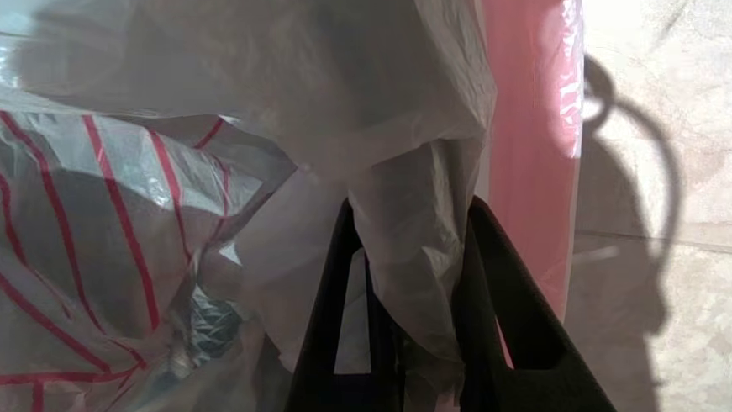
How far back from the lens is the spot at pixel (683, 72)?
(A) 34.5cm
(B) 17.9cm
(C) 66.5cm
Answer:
(A)
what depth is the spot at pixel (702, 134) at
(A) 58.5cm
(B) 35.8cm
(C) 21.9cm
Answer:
(B)
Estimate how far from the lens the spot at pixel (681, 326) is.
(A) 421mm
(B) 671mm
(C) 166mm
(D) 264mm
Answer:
(A)
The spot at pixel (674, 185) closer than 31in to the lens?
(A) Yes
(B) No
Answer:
(A)
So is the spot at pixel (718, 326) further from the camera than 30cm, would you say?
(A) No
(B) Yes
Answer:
(B)
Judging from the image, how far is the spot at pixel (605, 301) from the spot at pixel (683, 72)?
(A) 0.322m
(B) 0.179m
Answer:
(B)
